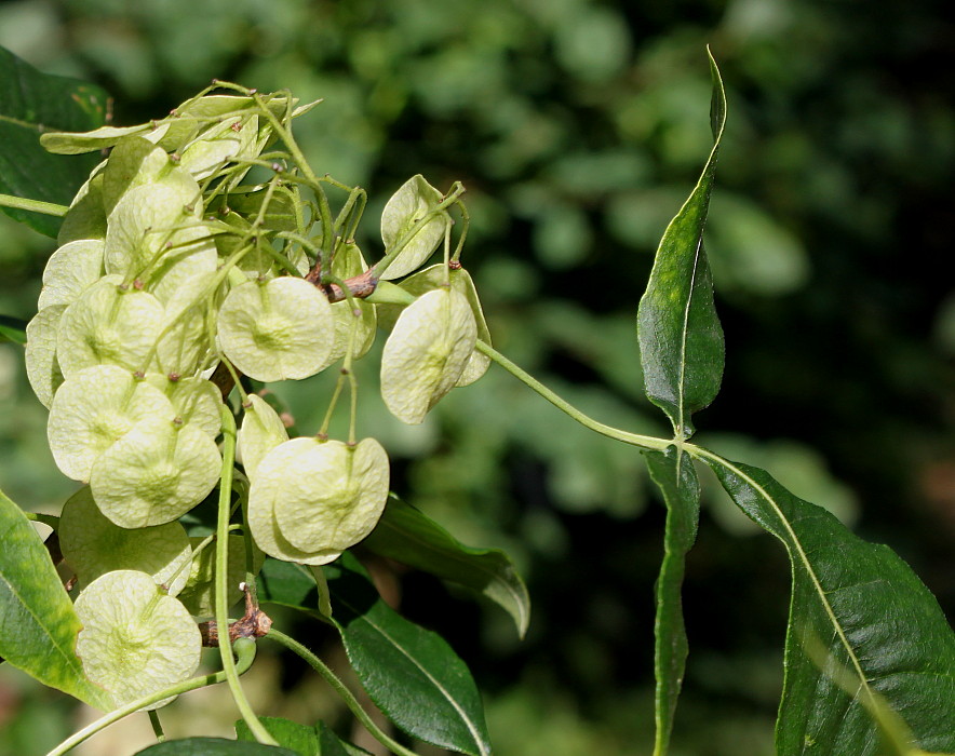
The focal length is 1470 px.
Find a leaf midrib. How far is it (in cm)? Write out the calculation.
Position in the image: (802, 559)
Opposite edges: (698, 447), (873, 696)
Size in pixels = √((873 - 698)² + (696 - 447)²) = 304 px
Real size ≈ 5.4 cm
Depth = focal length · real size / size in pixels = 1470 · 5.4 / 304 = 26.1 cm
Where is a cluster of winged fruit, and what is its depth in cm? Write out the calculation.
Position in the image: (203, 322)
Opposite edges: (117, 702), (303, 106)
Size in pixels = √((303 - 117)² + (702 - 106)²) = 624 px
Real size ≈ 10.4 cm
Depth = focal length · real size / size in pixels = 1470 · 10.4 / 624 = 24.5 cm
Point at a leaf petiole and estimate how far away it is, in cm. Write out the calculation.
Position in the image: (572, 408)
Opposite edges: (474, 348), (662, 449)
Size in pixels = √((662 - 474)² + (449 - 348)²) = 213 px
Real size ≈ 3.9 cm
Depth = focal length · real size / size in pixels = 1470 · 3.9 / 213 = 26.9 cm
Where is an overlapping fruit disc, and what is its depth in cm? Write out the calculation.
Position in the image: (135, 636)
Opposite edges: (95, 580), (171, 700)
Size in pixels = √((171 - 95)² + (700 - 580)²) = 142 px
Real size ≈ 2.3 cm
Depth = focal length · real size / size in pixels = 1470 · 2.3 / 142 = 23.8 cm
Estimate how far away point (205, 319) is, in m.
0.245
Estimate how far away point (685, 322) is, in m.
0.285
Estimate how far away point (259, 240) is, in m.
0.242
